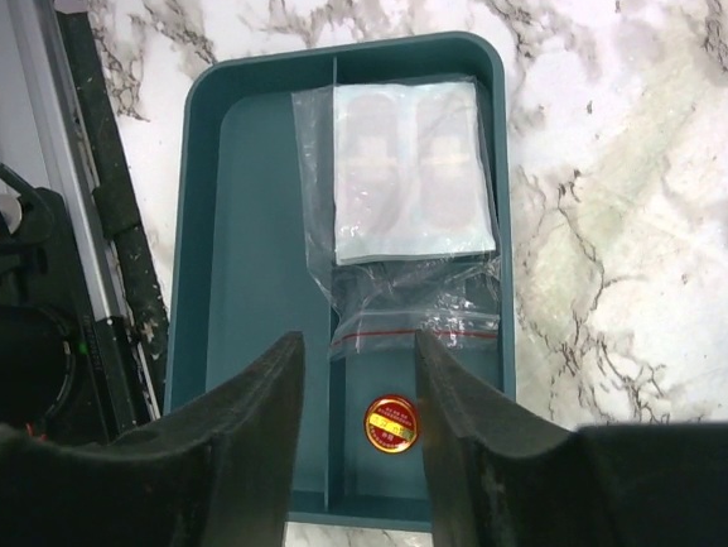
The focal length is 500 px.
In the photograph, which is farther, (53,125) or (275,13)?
(53,125)

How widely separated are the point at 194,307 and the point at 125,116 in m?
0.131

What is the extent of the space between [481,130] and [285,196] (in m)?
0.105

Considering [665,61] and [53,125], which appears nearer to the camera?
[665,61]

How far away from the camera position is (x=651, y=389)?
8.15 inches

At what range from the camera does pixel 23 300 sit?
0.930 ft

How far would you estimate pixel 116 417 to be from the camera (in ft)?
0.877

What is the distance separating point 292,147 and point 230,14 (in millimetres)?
95

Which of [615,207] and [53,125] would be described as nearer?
[615,207]

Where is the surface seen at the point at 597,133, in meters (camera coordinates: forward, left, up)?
(0.230, -0.110, 0.066)

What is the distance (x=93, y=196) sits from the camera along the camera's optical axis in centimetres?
30.7

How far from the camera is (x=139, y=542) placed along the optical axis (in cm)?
5.4

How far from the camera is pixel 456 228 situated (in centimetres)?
20.9

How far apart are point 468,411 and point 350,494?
165 millimetres

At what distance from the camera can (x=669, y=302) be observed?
0.692 feet

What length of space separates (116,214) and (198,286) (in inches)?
3.58

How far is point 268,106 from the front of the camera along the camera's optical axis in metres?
0.273

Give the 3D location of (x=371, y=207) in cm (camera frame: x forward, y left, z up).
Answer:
(21.6, -0.3, 2.9)

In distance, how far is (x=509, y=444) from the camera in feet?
0.218

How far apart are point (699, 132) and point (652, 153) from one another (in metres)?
0.022

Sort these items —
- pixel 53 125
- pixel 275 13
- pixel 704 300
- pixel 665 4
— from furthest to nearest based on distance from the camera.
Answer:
pixel 53 125 → pixel 275 13 → pixel 665 4 → pixel 704 300

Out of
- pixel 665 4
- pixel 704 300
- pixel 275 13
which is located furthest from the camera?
pixel 275 13

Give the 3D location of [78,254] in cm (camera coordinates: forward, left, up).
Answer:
(29.0, 16.5, 1.1)
